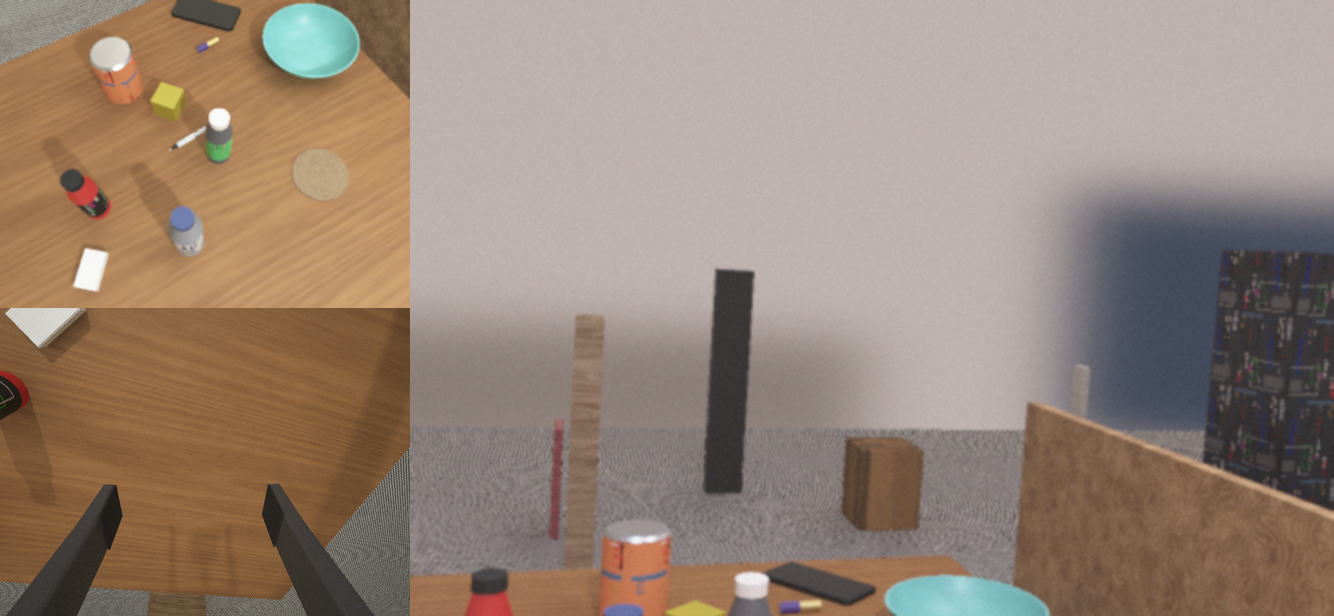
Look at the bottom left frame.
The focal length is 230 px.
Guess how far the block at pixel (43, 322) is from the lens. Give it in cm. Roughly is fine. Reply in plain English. About 22 centimeters from the camera.
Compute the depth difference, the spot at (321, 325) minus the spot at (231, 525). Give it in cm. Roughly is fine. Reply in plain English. -16 centimeters, approximately.
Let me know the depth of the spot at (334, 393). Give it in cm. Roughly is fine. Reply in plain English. That's 30 centimeters.
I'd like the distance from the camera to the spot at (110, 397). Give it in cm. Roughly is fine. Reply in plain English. Looks like 28 centimeters.
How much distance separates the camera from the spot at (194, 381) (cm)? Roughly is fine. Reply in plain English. That's 27 centimeters.
